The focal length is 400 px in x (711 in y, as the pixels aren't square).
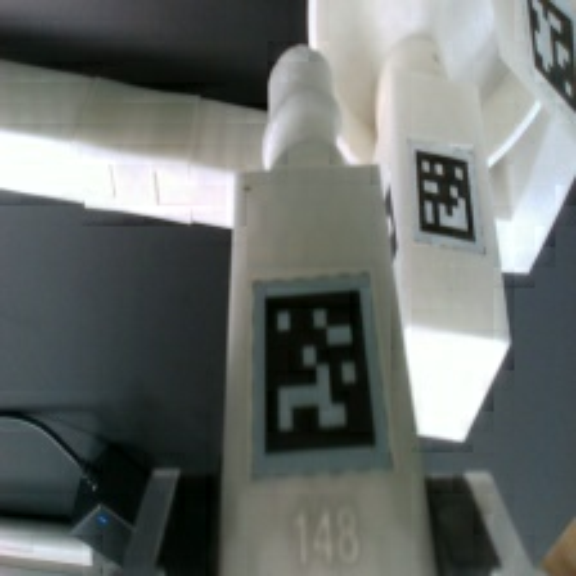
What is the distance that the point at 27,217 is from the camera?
0.796 ft

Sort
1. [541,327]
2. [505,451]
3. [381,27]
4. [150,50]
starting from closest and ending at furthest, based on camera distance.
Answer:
[381,27] < [150,50] < [541,327] < [505,451]

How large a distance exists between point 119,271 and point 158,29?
106 millimetres

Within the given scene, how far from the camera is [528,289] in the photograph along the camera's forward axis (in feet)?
0.845

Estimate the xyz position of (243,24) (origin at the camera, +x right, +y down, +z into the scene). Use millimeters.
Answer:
(-23, -67, 188)

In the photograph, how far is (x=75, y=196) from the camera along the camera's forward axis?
19.1 cm

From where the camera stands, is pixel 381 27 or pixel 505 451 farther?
pixel 505 451

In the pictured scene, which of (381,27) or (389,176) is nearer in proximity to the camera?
(389,176)

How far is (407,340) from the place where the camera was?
134mm

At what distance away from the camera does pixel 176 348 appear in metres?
0.294

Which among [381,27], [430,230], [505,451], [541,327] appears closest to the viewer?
[430,230]

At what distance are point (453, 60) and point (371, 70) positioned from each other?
38 millimetres

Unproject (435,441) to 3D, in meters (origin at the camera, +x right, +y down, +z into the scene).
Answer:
(0.119, 0.073, 0.337)

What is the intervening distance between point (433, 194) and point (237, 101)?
103 millimetres

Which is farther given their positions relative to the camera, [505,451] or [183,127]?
[505,451]

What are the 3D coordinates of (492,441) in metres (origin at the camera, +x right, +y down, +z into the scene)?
(0.164, 0.073, 0.334)

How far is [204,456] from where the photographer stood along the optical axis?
0.358m

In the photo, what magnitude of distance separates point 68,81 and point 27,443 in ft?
0.795

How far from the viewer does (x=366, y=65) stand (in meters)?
0.178

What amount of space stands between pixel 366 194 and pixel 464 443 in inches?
11.56

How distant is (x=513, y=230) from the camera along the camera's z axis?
196mm

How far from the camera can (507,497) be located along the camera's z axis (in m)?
0.373

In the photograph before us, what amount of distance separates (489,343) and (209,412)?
24.1 centimetres
